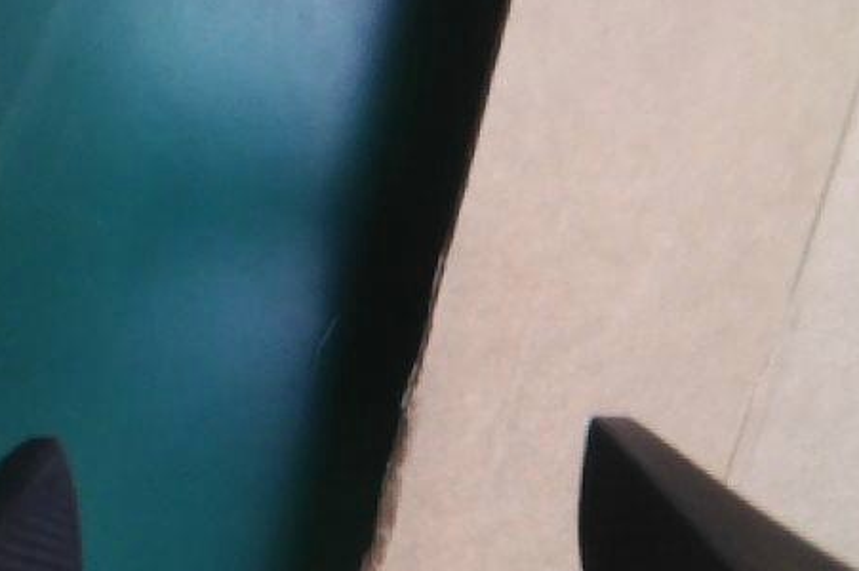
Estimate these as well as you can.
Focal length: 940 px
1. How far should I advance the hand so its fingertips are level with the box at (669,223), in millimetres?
85
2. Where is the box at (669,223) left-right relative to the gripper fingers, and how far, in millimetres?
73 right
